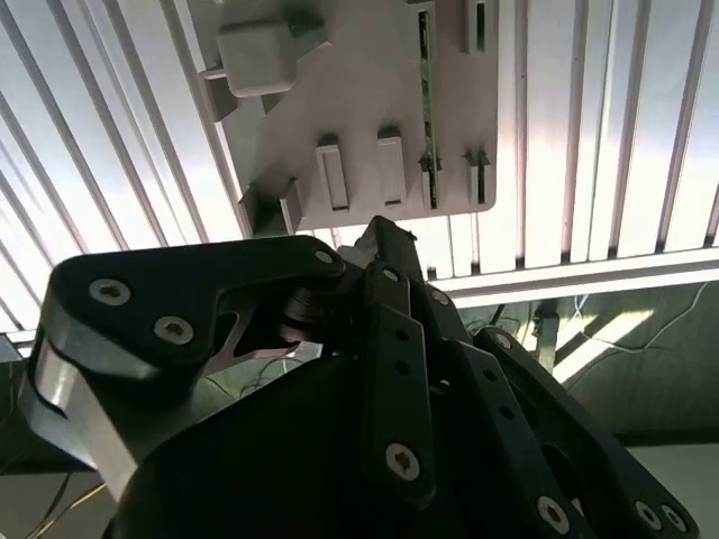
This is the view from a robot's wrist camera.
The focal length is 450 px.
Please report the distance between the lens and the point at (x=345, y=282).
0.120 metres
Say how far the ram at pixel (x=426, y=101) is from the point at (x=362, y=258).
0.217 metres
The ram at pixel (x=426, y=101): more than 0.14 metres from the lens or not? True or false?
true
Camera distance of the point at (x=24, y=502)?
1.808 metres
i need the depth for the point at (x=462, y=106)
0.325 metres
